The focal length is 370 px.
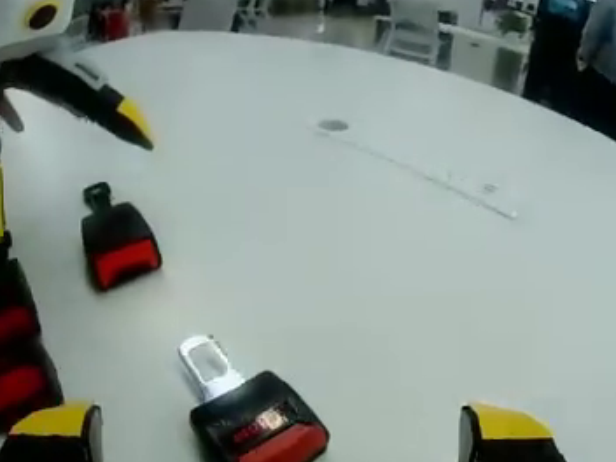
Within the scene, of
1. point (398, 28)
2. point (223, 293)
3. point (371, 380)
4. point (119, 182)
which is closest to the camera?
point (371, 380)

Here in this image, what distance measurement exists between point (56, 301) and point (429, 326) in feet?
0.878

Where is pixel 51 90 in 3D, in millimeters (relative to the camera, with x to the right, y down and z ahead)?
(-195, -115, 224)

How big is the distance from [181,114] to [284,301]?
17.42 inches

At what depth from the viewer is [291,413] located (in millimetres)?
152

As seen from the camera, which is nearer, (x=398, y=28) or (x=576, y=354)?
(x=576, y=354)

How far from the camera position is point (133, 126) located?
26.9 centimetres

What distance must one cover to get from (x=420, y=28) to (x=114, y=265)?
3448mm

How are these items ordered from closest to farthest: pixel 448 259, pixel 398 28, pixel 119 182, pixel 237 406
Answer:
pixel 237 406 < pixel 448 259 < pixel 119 182 < pixel 398 28

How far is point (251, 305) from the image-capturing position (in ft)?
0.795

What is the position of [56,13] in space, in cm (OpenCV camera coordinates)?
(-16.6, -15.6, 17.9)

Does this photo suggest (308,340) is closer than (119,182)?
Yes

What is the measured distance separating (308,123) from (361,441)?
0.467 metres

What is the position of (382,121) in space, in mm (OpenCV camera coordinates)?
(125, -181, 588)

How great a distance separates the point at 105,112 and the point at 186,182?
0.141 m

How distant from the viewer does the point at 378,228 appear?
331 millimetres

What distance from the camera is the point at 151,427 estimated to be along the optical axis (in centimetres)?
16.0

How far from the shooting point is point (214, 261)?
27.7cm

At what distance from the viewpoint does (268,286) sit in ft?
0.849

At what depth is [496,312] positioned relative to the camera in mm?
250

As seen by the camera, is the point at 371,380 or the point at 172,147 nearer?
the point at 371,380

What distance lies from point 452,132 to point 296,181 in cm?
34.3

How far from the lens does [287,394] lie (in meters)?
0.161
